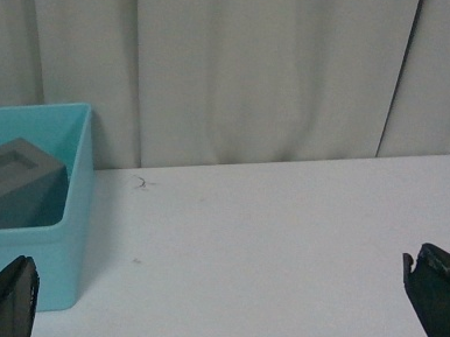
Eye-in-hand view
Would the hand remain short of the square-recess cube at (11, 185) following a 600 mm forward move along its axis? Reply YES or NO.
NO.
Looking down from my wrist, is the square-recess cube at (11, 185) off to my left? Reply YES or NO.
YES.
